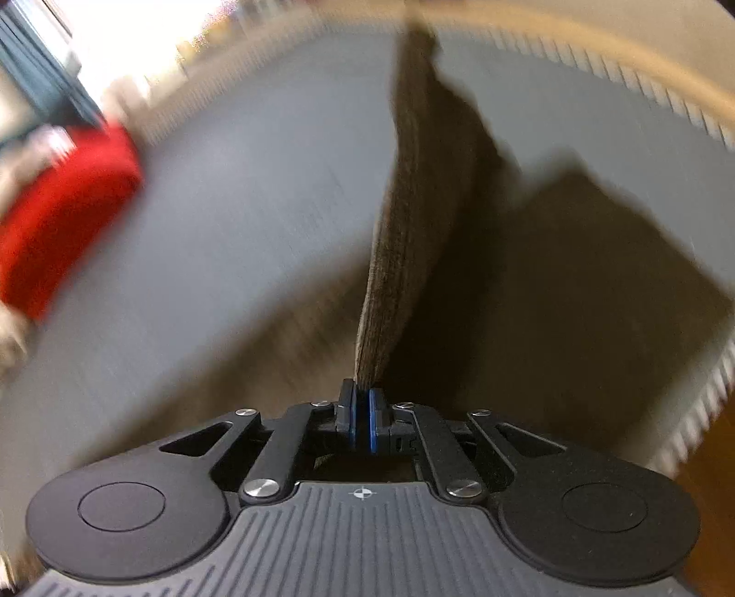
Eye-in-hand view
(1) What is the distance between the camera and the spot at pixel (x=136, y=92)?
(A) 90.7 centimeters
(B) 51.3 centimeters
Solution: A
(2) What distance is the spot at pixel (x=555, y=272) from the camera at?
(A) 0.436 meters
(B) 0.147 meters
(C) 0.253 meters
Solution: C
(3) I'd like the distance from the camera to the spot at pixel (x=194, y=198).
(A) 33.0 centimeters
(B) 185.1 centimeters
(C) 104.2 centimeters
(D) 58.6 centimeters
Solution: D
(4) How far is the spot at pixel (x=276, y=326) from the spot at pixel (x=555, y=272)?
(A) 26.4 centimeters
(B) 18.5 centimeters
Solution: A
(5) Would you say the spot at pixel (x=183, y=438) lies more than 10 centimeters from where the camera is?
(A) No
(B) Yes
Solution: A
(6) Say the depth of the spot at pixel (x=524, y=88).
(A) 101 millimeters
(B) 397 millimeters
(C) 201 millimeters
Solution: B
